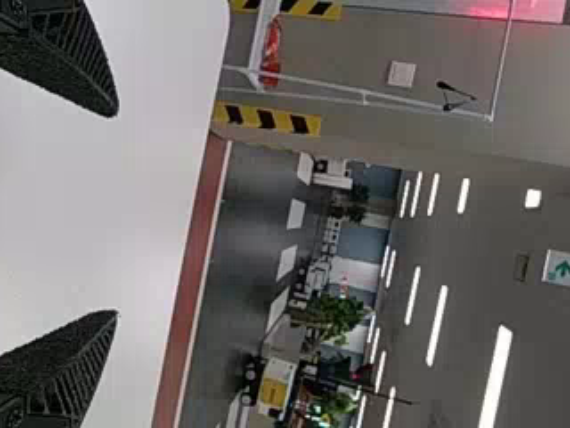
* **real distance point [15, 293] to point [141, 316]:** 0.229 metres
* **estimated depth of point [141, 316]:** 0.521 metres
* **point [13, 189] depth:** 0.286 metres
* **distance from camera to point [269, 52]:** 1.891 metres
* **point [15, 293] z distance from camera:** 0.306 metres
* **farther from lens, point [155, 295] or point [107, 213]:** point [155, 295]
